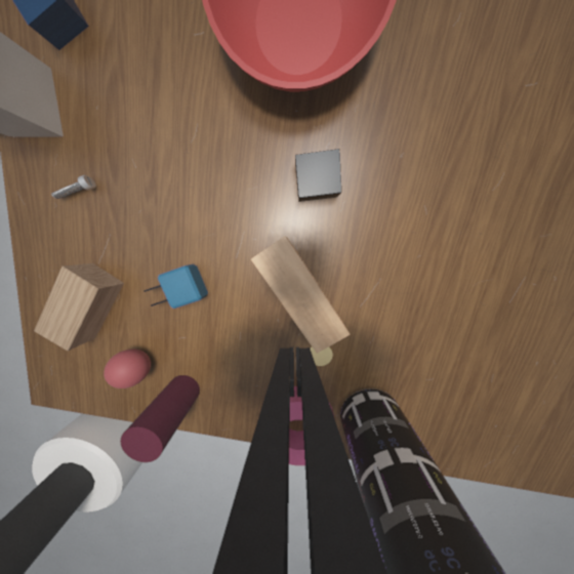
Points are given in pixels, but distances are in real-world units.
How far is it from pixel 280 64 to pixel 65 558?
115.30 inches

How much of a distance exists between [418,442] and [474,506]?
74.75 inches

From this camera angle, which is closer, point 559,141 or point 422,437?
point 559,141

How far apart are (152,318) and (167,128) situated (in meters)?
0.151

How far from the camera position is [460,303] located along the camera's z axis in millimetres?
167

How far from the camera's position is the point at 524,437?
0.623ft

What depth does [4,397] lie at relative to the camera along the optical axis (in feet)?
3.912

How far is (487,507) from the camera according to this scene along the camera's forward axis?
1.204 m

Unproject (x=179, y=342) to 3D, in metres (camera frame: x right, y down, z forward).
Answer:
(-0.097, 0.051, 0.185)

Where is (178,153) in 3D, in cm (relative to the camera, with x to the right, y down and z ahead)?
(-8.1, -10.0, 15.3)

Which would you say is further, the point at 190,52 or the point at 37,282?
the point at 37,282

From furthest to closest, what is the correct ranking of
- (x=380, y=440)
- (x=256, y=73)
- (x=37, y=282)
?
(x=37, y=282), (x=380, y=440), (x=256, y=73)

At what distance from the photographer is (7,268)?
1028 mm

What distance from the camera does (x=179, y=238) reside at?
0.166 m

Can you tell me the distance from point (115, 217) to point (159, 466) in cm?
170.9

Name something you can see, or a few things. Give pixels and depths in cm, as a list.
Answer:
- charger (181, 286): 15.6 cm
- ball (127, 368): 16.3 cm
- coin (322, 357): 18.0 cm
- can (409, 494): 10.6 cm
- block (300, 294): 13.0 cm
- cylinder (160, 420): 14.6 cm

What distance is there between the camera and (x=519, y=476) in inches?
7.83

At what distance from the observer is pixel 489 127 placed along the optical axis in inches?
5.57
